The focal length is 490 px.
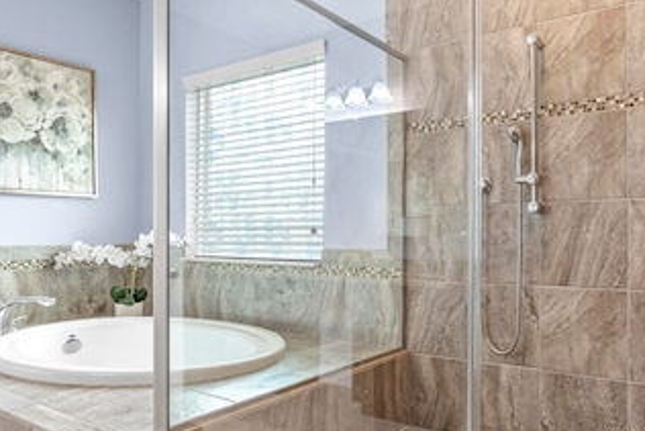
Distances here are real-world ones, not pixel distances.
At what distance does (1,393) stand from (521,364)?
1666 millimetres

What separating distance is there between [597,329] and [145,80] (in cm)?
304

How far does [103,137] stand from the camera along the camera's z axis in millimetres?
3340

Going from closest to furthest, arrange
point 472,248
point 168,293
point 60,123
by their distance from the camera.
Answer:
point 472,248, point 168,293, point 60,123

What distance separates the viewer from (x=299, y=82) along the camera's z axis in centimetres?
130

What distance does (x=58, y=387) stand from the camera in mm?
1749

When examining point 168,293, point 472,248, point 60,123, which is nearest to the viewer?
point 472,248

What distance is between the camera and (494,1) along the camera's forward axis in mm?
1831

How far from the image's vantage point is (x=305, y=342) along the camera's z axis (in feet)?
4.31

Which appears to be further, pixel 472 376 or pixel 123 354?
pixel 123 354

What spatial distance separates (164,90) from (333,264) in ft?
2.08

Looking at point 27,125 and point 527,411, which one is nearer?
point 527,411

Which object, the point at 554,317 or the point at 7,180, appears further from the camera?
the point at 7,180

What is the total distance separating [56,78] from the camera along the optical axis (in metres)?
3.15

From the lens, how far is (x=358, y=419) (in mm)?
1244

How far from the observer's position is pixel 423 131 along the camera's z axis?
111 centimetres

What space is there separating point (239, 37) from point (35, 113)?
2.08 meters

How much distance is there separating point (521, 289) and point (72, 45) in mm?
2835

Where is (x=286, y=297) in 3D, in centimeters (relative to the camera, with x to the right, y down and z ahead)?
(-7, 22, 133)

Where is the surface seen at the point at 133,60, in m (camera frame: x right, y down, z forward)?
(-1.09, -0.95, 3.49)

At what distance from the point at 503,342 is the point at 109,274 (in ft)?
7.83

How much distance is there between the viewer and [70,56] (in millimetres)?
3223

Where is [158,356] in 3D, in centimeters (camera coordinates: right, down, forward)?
(-40, 37, 141)
